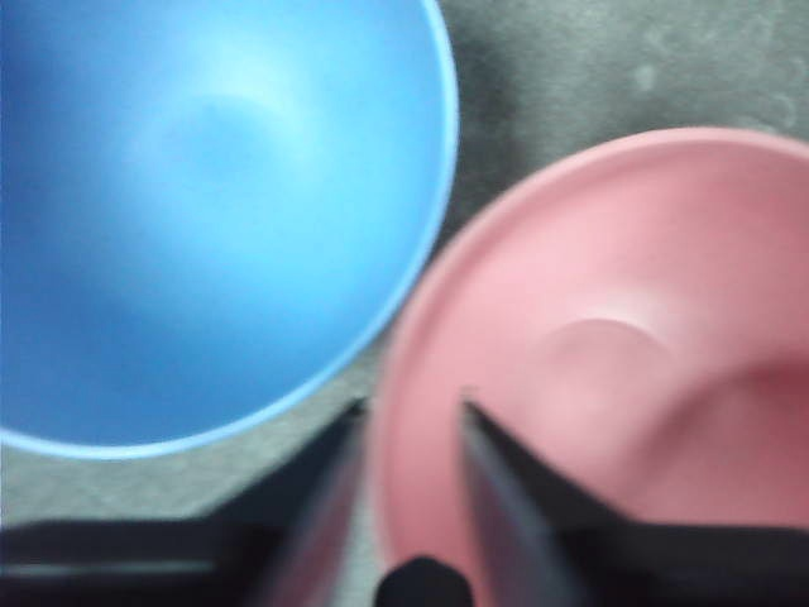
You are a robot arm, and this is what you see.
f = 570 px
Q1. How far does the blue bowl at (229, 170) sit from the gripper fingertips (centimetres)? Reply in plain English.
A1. The separation between the fingertips and the blue bowl measures 10.7cm.

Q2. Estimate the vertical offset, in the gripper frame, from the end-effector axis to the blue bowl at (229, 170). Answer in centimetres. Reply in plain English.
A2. The up/down offset of the blue bowl at (229, 170) from the tool axis, in the end effector's frame, is 4.5cm up.

